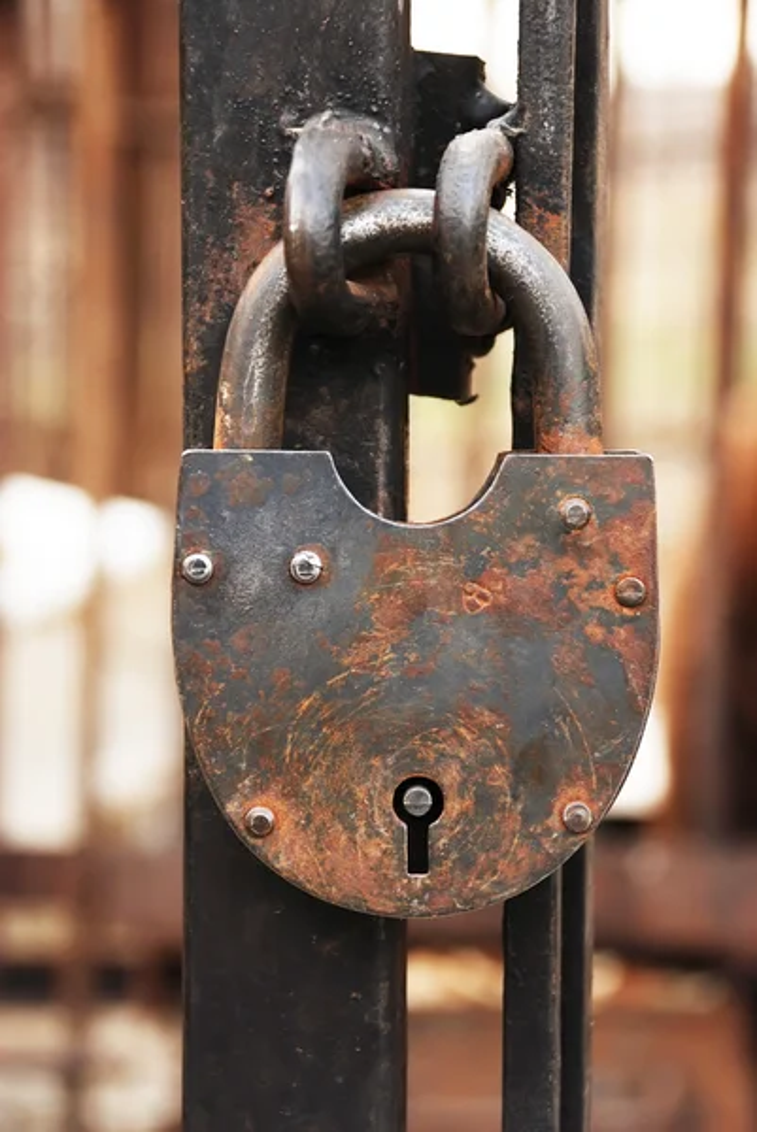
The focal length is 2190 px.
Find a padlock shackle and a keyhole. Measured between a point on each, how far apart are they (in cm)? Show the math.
Padlock shackle: pixel (391, 238), depth ≈ 40.3 cm
Keyhole: pixel (418, 819), depth ≈ 40.8 cm
Gap across the image ≈ 10.8 cm
Depth gap = 40.8 − 40.3 = 0.5 cm
Total distance = √(gap across the image² + depth gap²) = √(10.8² + 0.5²) = 10.8 cm
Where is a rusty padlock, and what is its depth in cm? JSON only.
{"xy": [418, 627], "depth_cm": 40.1}
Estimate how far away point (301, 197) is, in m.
0.39
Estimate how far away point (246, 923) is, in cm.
42.8
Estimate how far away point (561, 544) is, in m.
0.40
